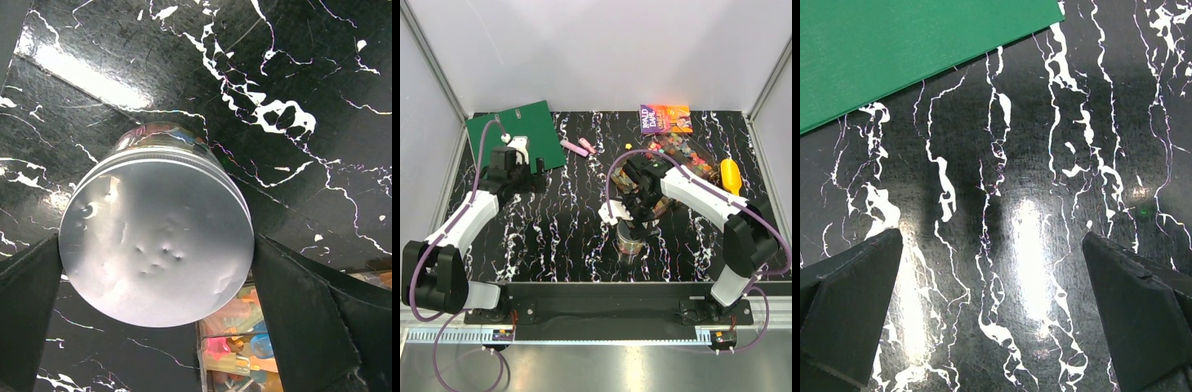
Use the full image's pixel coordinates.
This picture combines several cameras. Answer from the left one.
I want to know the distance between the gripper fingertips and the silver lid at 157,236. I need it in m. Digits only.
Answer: 0.013
